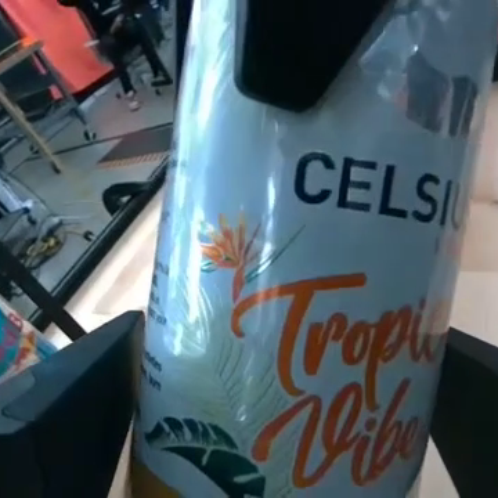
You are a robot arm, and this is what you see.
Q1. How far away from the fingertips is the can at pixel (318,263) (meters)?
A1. The fingertips are 0.049 meters from the can at pixel (318,263).

